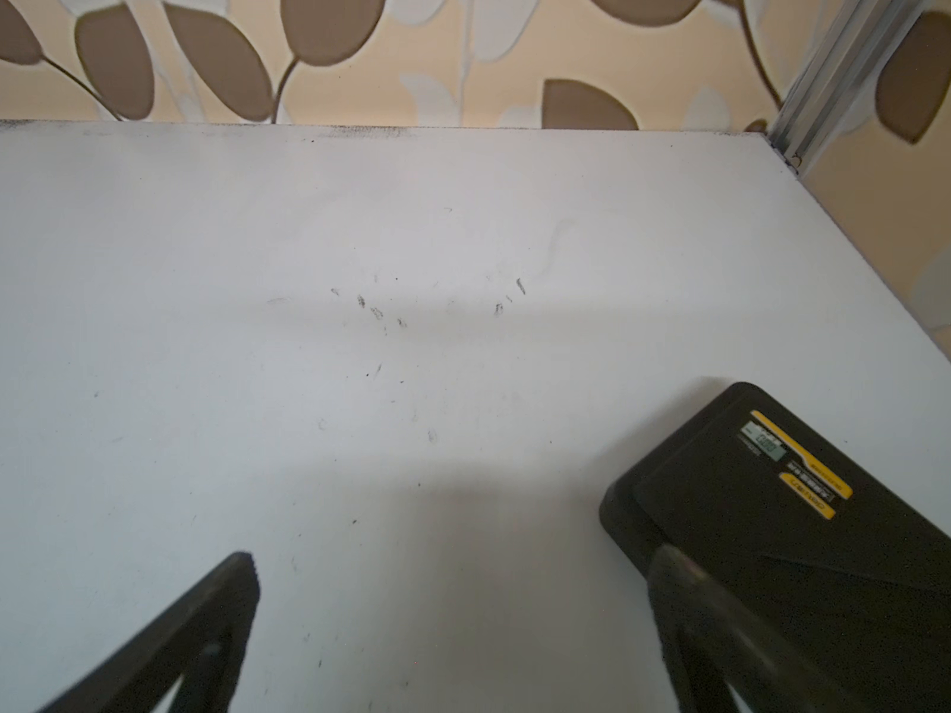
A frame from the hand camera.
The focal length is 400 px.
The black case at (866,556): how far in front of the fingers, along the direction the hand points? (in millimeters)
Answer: 35 mm
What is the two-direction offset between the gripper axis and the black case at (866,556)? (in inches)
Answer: 5.9 in to the right, 1.4 in down
